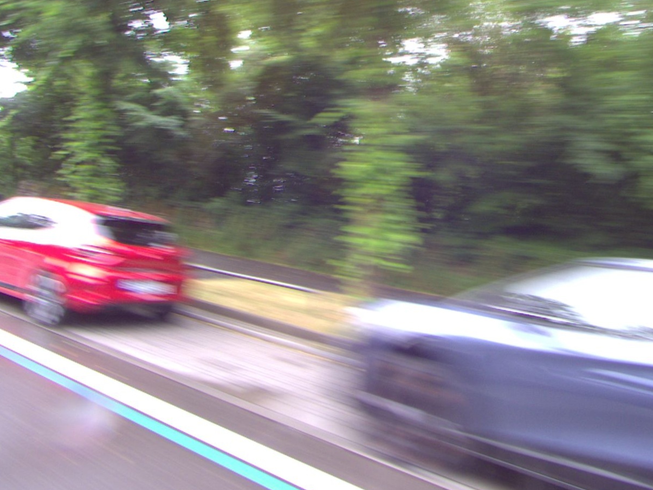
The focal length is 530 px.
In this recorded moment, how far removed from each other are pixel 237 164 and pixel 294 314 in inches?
524

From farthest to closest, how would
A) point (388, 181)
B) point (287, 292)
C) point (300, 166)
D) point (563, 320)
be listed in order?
point (300, 166) → point (287, 292) → point (388, 181) → point (563, 320)

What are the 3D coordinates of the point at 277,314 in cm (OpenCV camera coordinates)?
(-68, 96, 788)

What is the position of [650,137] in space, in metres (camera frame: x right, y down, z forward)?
(6.36, -2.04, 9.75)

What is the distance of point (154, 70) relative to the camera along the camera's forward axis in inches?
558

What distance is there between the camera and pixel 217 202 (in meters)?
18.1

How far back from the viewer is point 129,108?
19.4m

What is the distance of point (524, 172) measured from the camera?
1210cm

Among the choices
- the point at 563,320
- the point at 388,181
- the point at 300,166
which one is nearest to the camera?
the point at 563,320

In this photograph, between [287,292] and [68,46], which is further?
[68,46]

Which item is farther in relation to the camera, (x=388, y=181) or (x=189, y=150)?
(x=189, y=150)

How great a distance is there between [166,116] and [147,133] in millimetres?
1038

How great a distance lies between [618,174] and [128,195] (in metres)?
17.4

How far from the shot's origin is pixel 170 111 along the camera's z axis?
20143 millimetres

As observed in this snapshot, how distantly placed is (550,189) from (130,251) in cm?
948

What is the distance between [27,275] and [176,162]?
490 inches

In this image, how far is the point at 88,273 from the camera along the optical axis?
6.40 m

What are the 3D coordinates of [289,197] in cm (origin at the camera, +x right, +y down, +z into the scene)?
(-112, -146, 1742)

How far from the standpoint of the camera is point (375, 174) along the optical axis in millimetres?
7898

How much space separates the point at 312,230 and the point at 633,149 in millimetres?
8771

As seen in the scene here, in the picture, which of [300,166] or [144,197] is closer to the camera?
[300,166]

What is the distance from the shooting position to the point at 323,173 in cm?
1561

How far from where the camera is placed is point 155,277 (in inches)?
274
